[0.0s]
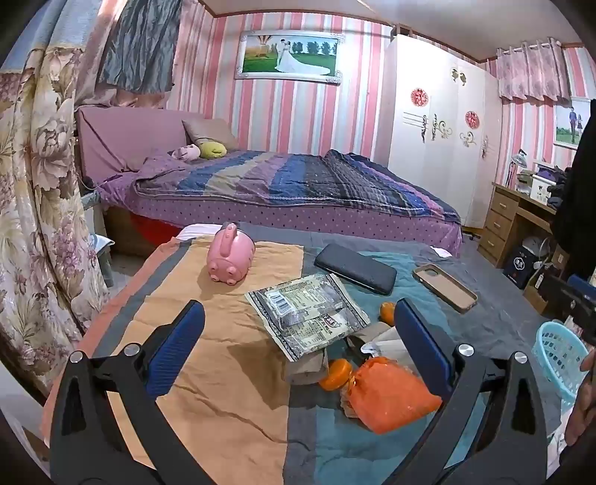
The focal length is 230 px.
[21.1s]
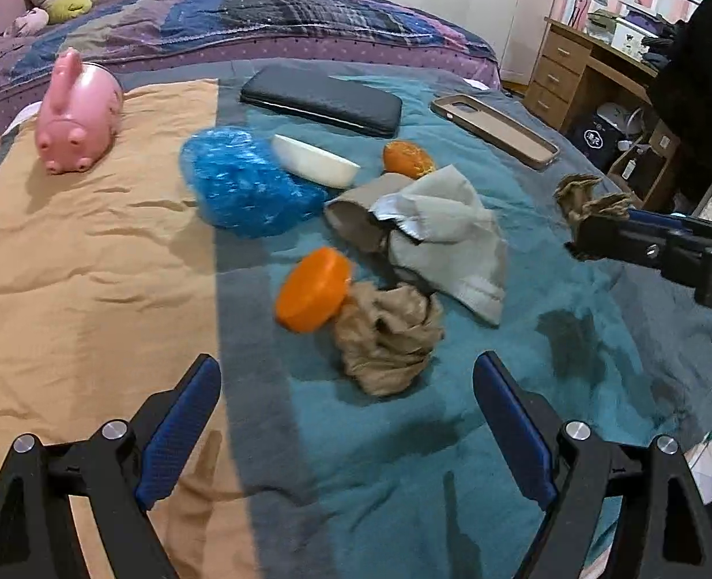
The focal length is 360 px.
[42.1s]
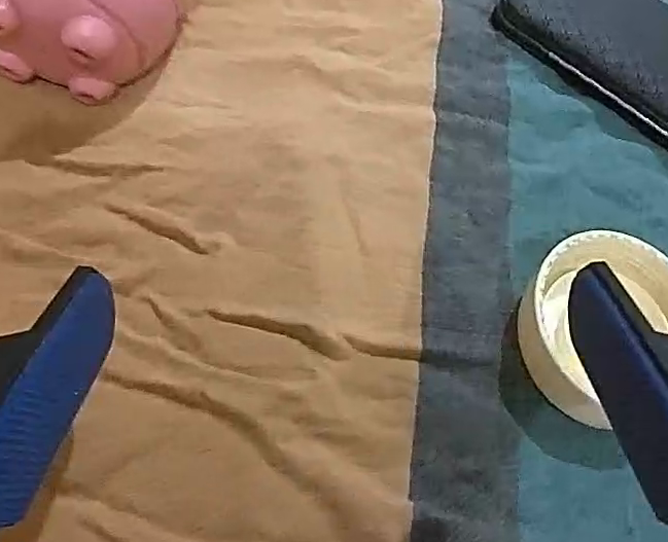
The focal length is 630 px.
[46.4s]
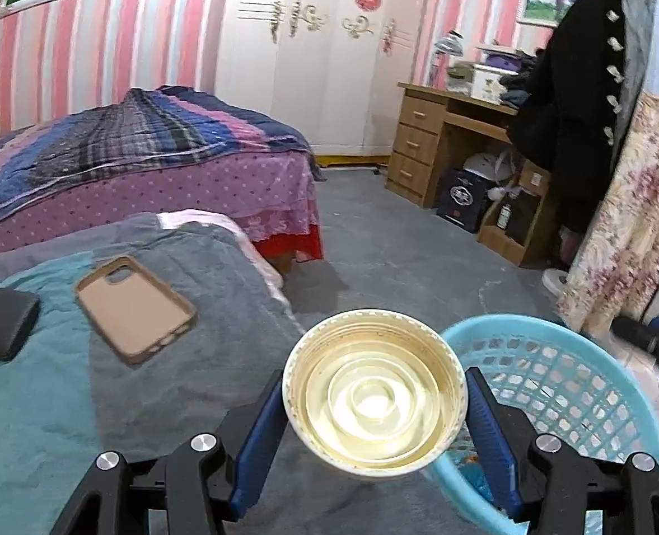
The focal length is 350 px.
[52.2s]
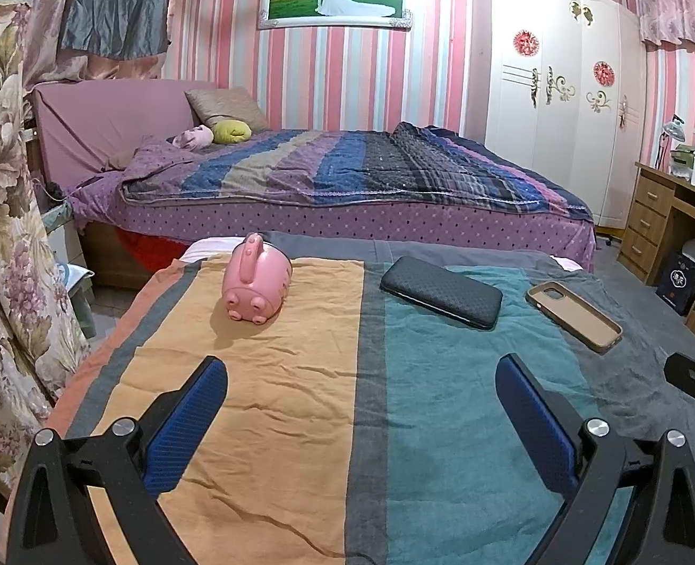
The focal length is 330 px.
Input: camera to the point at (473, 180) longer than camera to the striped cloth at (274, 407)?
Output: yep
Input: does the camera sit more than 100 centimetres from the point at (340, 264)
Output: nope
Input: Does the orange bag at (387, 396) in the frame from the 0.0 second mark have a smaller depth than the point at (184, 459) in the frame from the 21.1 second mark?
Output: nope
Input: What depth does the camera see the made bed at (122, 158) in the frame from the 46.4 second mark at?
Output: ~73.4 centimetres
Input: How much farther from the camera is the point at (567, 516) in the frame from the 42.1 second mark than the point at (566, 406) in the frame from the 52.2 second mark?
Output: 7.9 centimetres
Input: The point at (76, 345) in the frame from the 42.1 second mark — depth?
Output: ~10.3 centimetres
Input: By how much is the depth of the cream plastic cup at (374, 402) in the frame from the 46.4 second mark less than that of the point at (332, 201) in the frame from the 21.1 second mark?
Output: 9.2 centimetres
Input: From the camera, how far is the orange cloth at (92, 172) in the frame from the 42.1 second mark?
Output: ~17.4 centimetres
